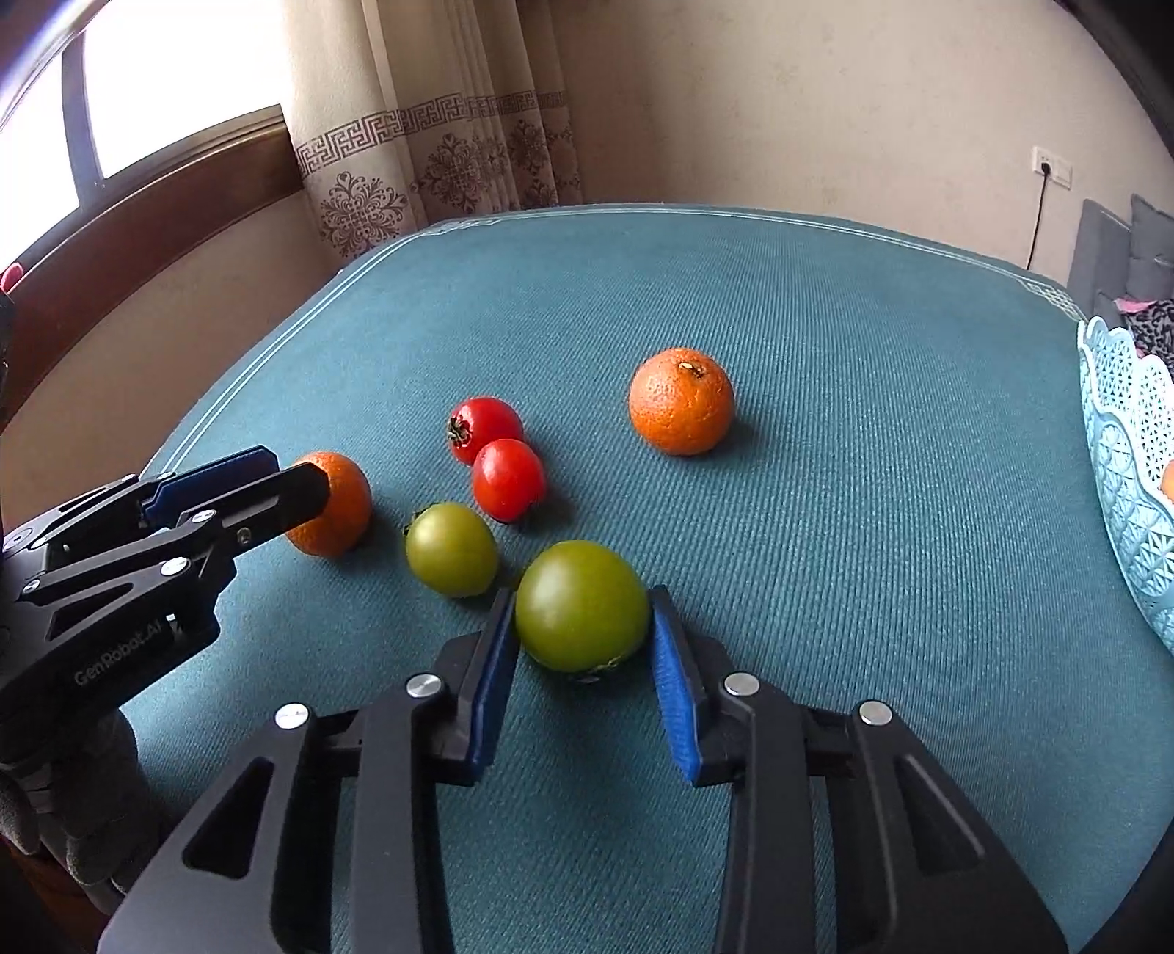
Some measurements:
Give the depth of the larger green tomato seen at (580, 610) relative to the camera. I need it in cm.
10.1 cm
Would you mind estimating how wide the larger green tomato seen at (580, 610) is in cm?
3.3 cm
